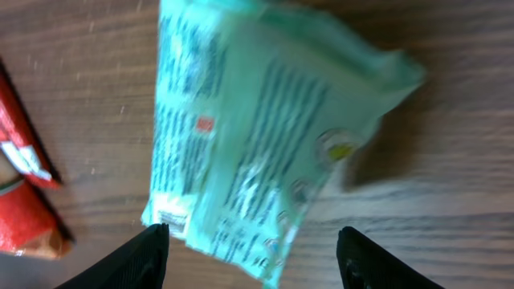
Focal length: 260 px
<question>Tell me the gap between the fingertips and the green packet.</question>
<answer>54 mm.</answer>
